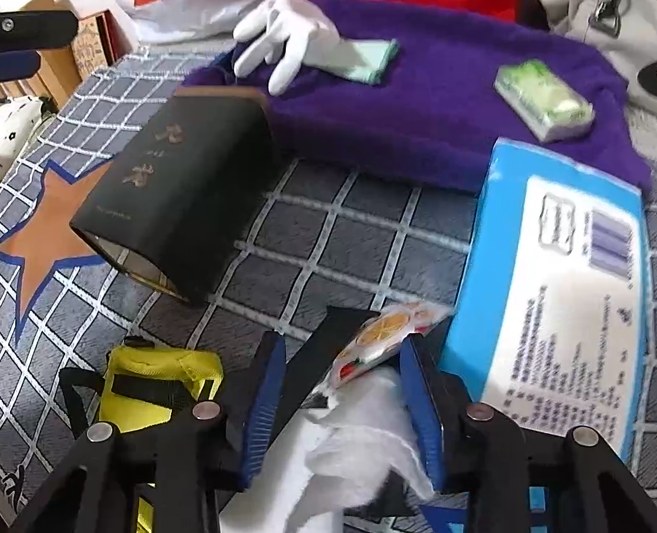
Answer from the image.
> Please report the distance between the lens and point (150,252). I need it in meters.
0.150 meters.
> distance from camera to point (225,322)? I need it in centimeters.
19.3 centimeters.
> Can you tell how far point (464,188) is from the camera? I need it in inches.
7.8 inches.
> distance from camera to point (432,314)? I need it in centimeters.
14.4 centimeters.
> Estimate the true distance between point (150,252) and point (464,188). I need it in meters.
0.171 meters.
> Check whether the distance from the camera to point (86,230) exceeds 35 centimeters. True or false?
False.
